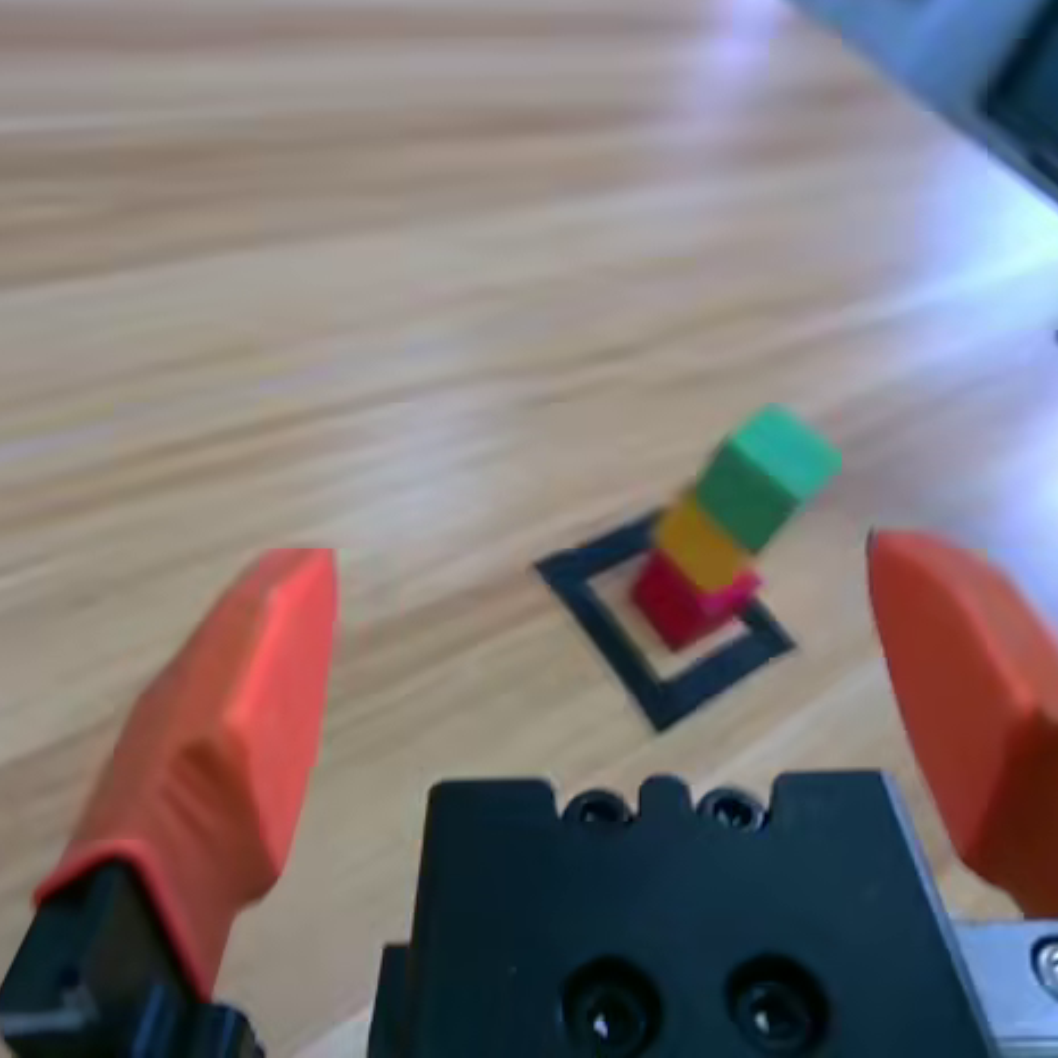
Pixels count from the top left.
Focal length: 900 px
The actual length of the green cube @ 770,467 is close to 55 millimetres.
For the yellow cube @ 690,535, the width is 41 millimetres.
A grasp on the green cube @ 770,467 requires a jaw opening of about 37 millimetres.
